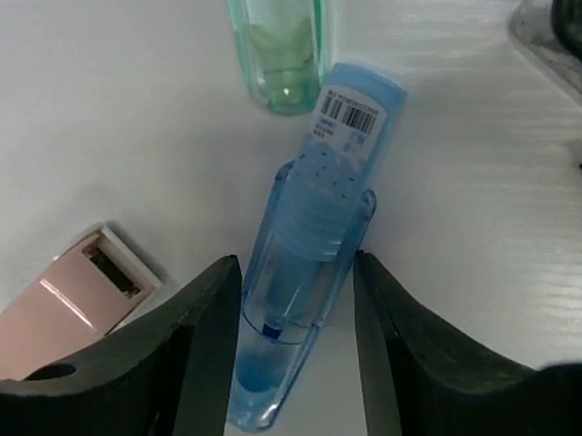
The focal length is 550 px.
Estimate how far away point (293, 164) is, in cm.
14.8
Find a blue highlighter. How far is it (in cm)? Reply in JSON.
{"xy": [320, 206], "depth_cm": 13.9}
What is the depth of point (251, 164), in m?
0.15
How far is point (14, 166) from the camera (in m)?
0.16
